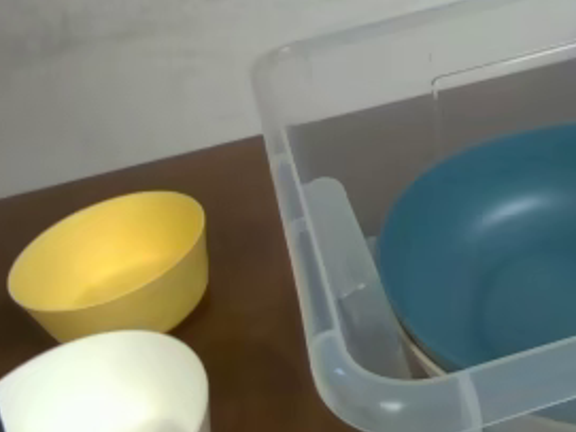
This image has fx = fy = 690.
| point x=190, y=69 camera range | 610 millimetres |
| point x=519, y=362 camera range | 157 millimetres |
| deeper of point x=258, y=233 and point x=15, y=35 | point x=15, y=35 |
